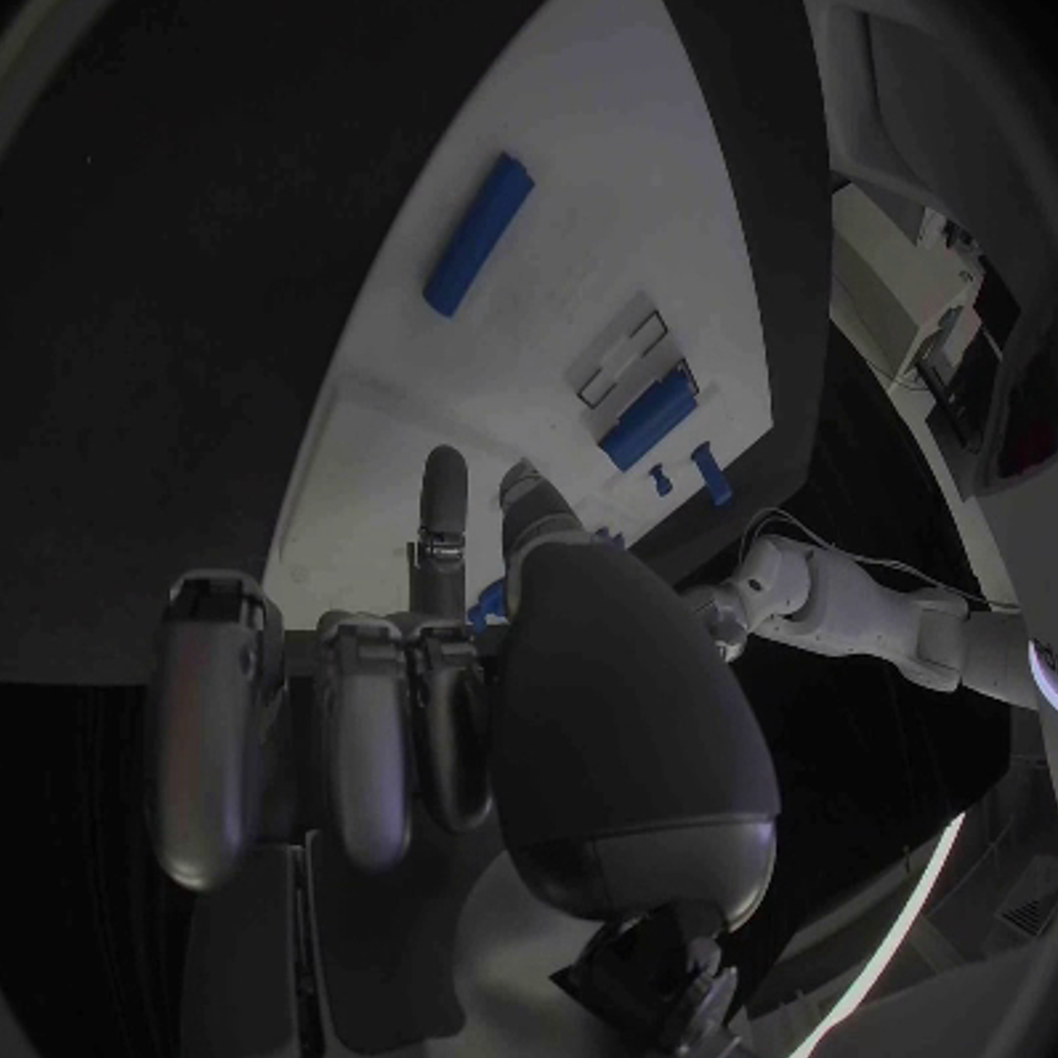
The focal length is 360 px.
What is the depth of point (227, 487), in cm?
15.7
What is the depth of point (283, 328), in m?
0.11
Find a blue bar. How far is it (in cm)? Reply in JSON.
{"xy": [477, 232], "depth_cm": 10.0}
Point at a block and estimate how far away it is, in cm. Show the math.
Pixel: (644, 421)
Endpoints: (610, 459), (691, 378)
Span in the image = sqrt((691 - 610)^2 + (459 - 378)^2) = 115 px
Real span: about 6.3 cm
Distance = focal length * real span / span in the image = 360 * 6.3 / 115 = 19.7 cm
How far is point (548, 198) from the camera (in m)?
0.11
